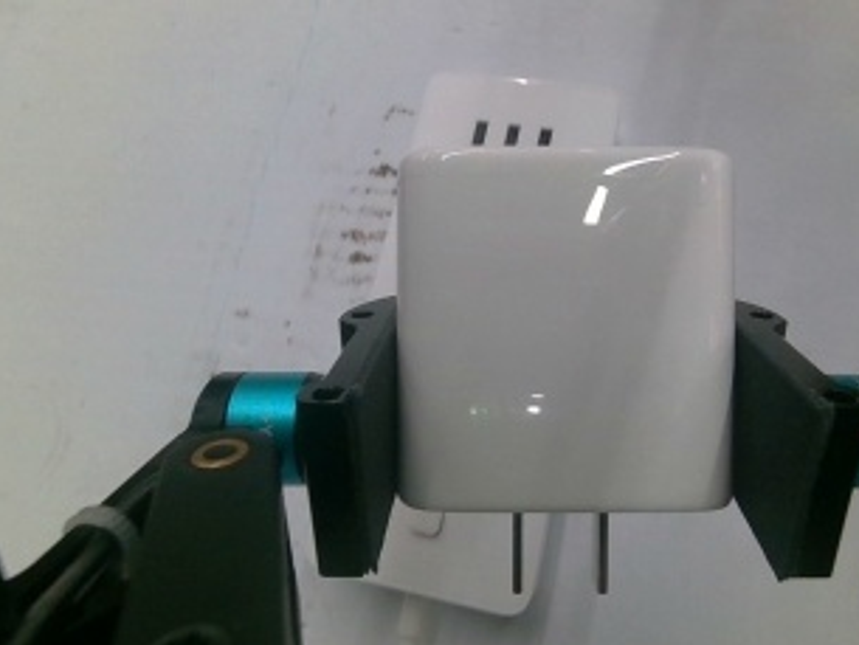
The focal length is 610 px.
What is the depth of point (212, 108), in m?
0.317
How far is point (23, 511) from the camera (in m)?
0.272
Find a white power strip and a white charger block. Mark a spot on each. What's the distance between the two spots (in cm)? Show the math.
White power strip: at (446, 556), depth ≈ 21.9 cm
White charger block: at (564, 246), depth ≈ 8.6 cm
Offset in the image plane ≈ 9.5 cm
Depth offset = 21.9 - 8.6 = 13.3 cm
Straight-line distance = √(offset in the image plane² + depth offset²) = √(9.5² + 13.3²) = 16.3 cm
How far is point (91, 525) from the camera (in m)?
0.067
